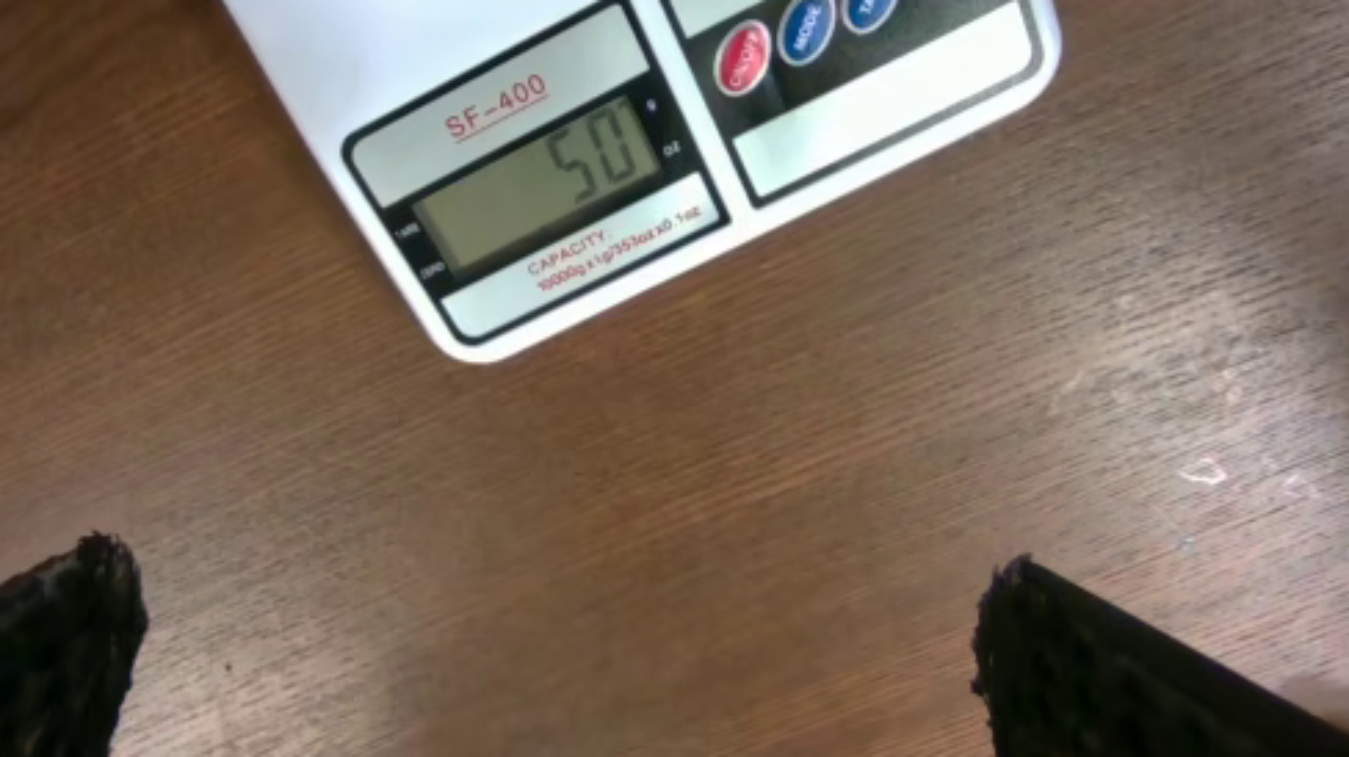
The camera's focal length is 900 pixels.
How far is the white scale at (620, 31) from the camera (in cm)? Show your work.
Actual span ≈ 16.5 cm
Edges: (269, 74), (1051, 74)
Apparent span = 1051 − 269 = 782 px
Distance from the camera = focal length × actual span ÷ apparent span = 900 × 16.5 ÷ 782 = 19.0 cm
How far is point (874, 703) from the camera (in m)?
0.25
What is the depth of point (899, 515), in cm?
23.7
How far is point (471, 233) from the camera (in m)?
0.20
